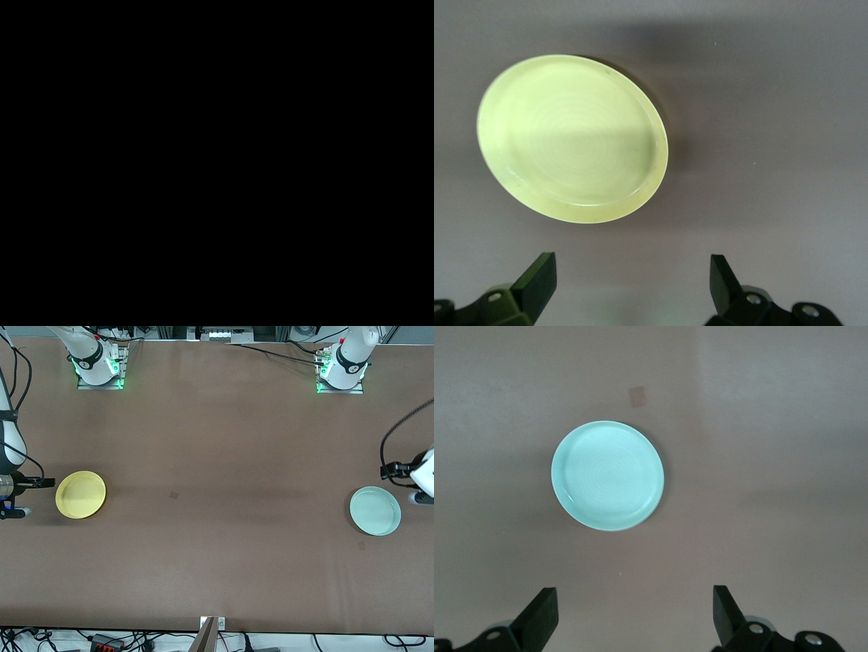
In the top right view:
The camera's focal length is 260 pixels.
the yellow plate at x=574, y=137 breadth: 191 mm.
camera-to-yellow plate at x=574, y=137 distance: 271 mm.
